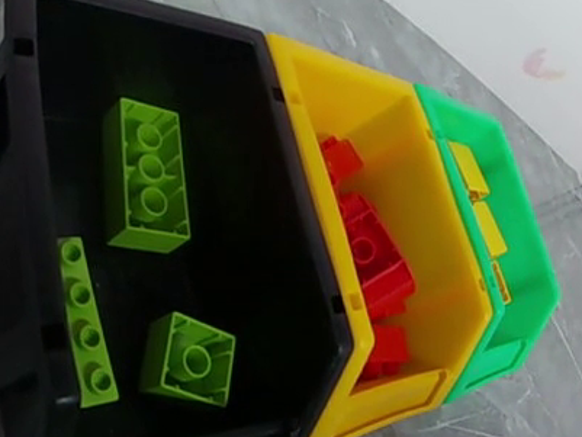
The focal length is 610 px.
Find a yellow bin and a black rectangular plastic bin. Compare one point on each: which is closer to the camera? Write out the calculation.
Yellow bin: at (335, 96), depth ≈ 30.9 cm
Black rectangular plastic bin: at (82, 47), depth ≈ 22.0 cm
Comparison: 22.0 < 30.9
Answer: black rectangular plastic bin
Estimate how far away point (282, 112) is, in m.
0.245
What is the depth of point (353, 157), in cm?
35.0
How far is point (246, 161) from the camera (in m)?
0.253
